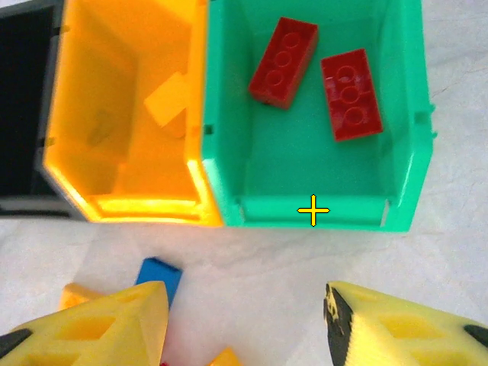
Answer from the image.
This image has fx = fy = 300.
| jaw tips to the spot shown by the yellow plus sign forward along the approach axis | 9.7 cm |
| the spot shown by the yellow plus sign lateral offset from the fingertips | 4.4 cm right |
